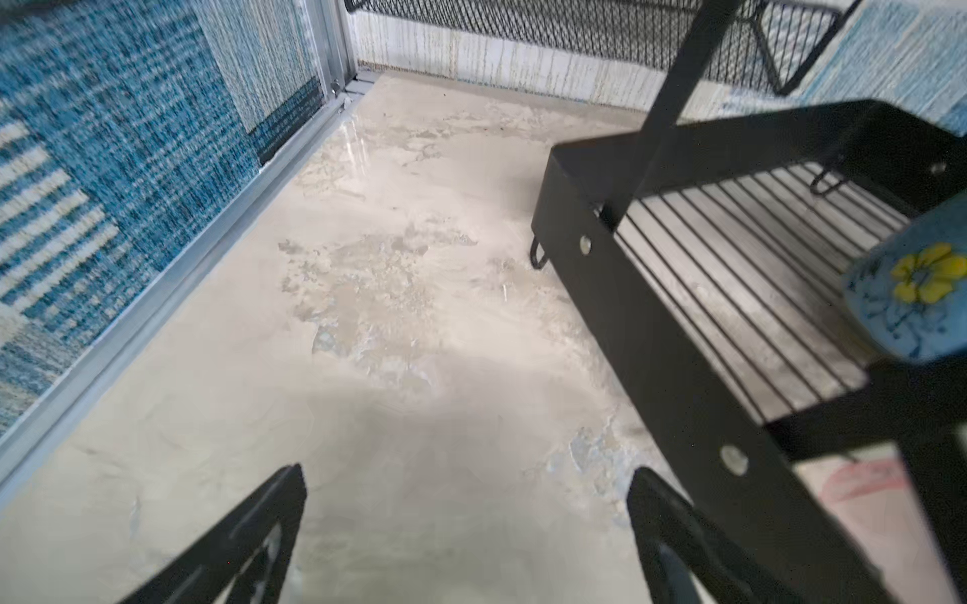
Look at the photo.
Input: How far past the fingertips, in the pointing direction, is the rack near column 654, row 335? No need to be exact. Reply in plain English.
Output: The remaining forward travel before the fingers are even with the rack near column 654, row 335 is 2 inches.
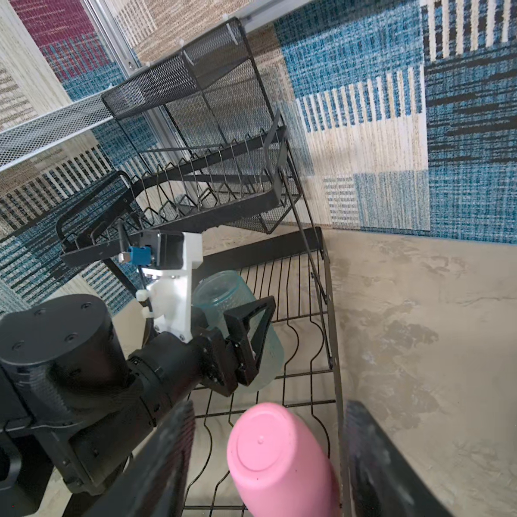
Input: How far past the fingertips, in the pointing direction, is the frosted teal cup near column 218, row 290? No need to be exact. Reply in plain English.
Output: The remaining forward travel before the fingers are even with the frosted teal cup near column 218, row 290 is 8 inches.
